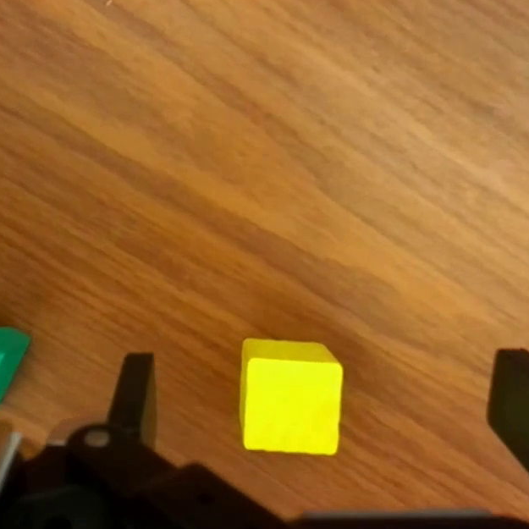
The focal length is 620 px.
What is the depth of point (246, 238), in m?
0.214
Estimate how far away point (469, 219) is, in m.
0.212
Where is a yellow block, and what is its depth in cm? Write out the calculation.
Location: (291, 371)
Edge pixels: (241, 393), (340, 400)
Apparent span = sqrt((340 - 241)^2 + (400 - 393)^2) = 99 px
Real span: about 3.1 cm
Depth = focal length * real span / apparent span = 620 * 3.1 / 99 = 19.4 cm
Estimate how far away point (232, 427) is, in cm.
22.3
